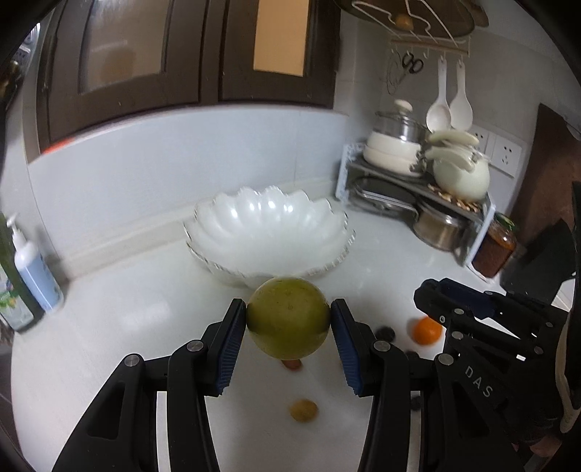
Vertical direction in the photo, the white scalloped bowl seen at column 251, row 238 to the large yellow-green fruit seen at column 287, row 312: down.
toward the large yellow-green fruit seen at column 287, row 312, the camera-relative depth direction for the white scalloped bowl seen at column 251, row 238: closer
